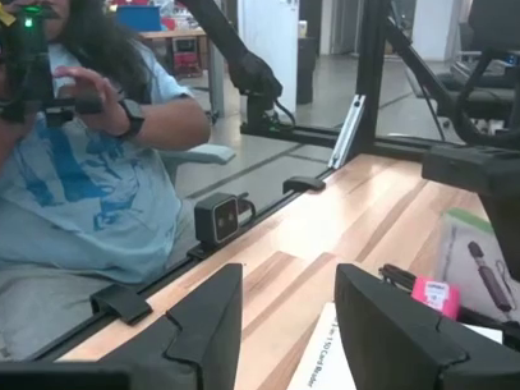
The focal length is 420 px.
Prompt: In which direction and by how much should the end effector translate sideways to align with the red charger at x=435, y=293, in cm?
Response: right: 13.0 cm

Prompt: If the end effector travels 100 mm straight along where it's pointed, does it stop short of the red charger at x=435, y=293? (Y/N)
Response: Y

